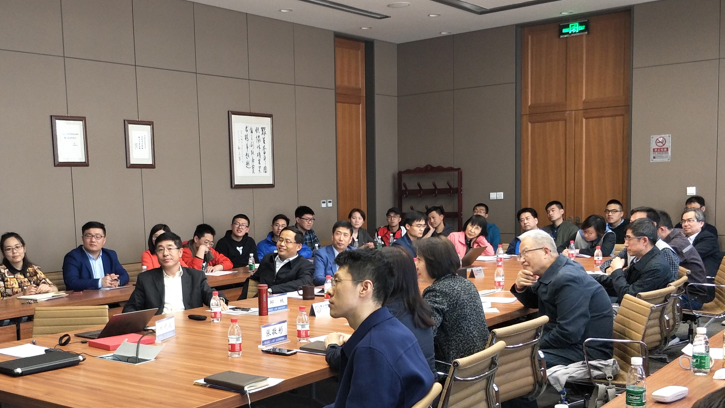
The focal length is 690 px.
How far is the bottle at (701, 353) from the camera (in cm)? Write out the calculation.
Edges: (701, 326), (701, 374)
Real size ≈ 18.3 cm
Size in pixels = 374 − 326 = 48 px
Distance = focal length × real size ÷ size in pixels = 690 × 18.3 ÷ 48 = 263.1 cm
